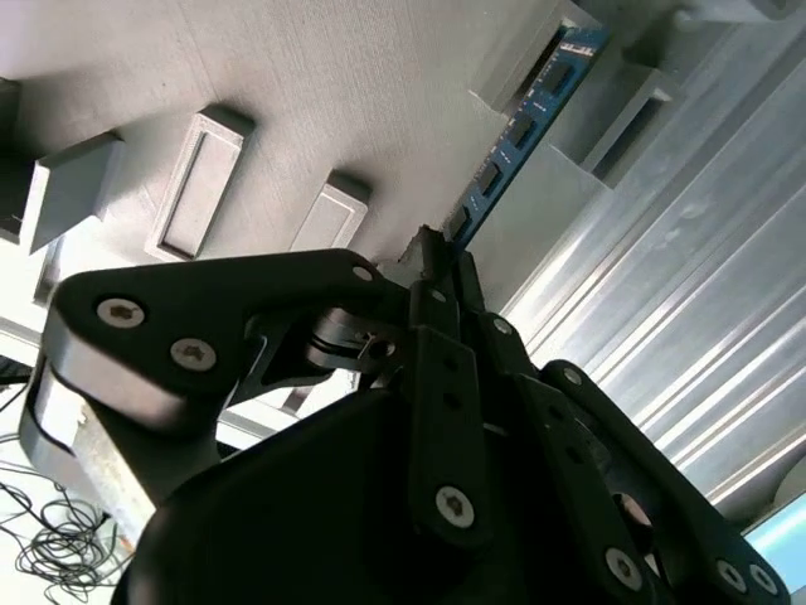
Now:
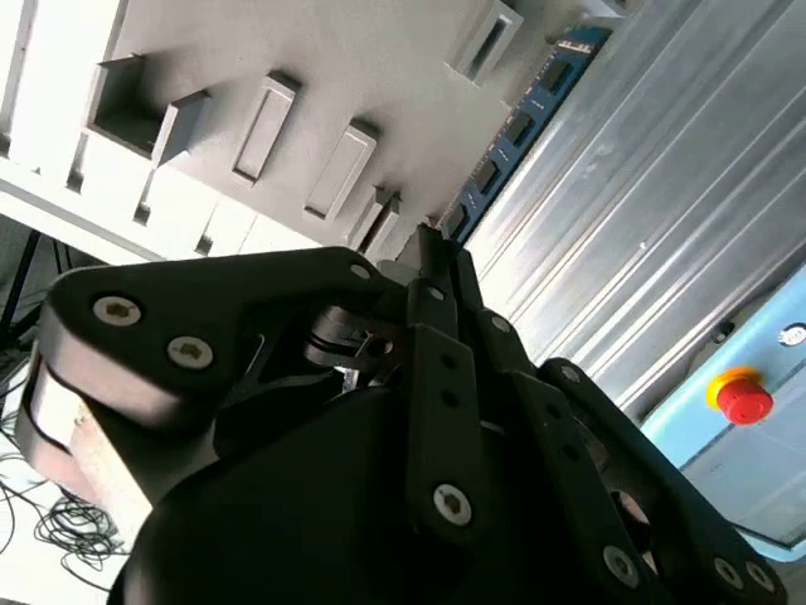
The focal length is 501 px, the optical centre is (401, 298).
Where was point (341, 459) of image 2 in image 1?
on the gripper
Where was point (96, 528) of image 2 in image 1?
[81, 559]
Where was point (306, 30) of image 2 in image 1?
[259, 43]
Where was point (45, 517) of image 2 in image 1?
[27, 548]
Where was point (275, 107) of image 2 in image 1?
[215, 157]
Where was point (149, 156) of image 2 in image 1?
[16, 239]
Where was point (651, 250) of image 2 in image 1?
[744, 339]
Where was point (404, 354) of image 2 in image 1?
on the gripper
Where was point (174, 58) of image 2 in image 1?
[64, 85]
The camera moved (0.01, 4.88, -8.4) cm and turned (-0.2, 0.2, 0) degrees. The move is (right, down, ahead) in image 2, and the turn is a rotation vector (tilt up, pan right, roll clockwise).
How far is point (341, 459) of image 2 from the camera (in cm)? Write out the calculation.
Same point in image 1: it moves with the camera, so can't triangulate
Estimated depth: about 7.3 cm
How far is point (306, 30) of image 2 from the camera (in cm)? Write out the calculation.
Same point in image 1: (259, 43)
Lens distortion: small
With the camera's turn undone = (259, 43) rotated by (0.2, -0.2, 0) degrees = (257, 41)
Disparity in x = 257 - 306 = -49 px
Pixels from centre = 257 - 401 = -144 px
Depth = (focal length * move right - pixels from centre * move ahead) / disparity = (501 * 0.01 - (-144) * (-8.4)) / (-49) = (5.01 - 1209.6) / (-49) = -1204.59 / (-49) = 24.6 cm
